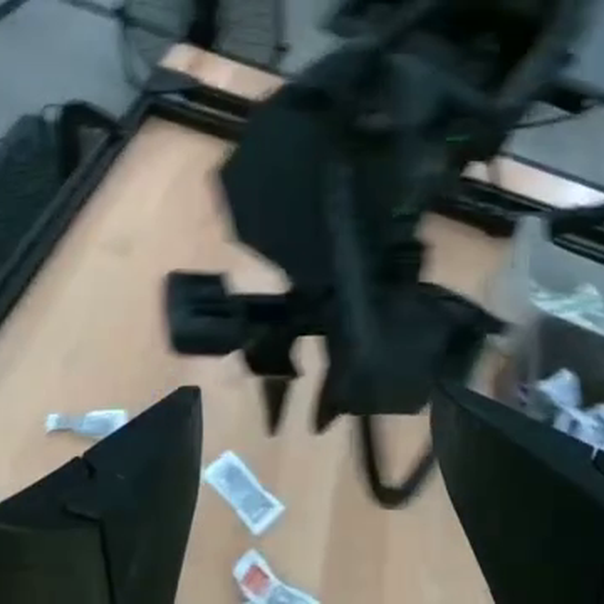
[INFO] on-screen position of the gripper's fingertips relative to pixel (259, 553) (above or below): above
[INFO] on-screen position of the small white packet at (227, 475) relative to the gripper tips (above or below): below
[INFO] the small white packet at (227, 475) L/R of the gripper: left
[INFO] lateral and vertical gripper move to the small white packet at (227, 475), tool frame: 0.038 m left; 0.207 m down
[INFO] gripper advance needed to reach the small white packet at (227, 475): 0.249 m
